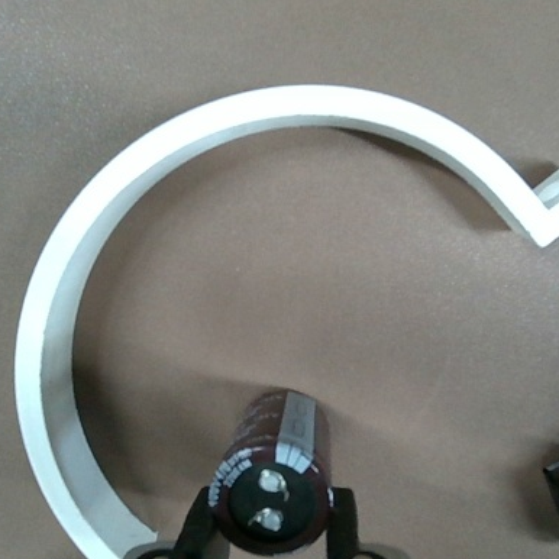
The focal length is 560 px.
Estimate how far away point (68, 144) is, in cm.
15.6
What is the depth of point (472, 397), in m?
0.180
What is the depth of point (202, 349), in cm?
17.1
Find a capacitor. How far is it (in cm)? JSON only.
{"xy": [271, 496], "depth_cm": 13.9}
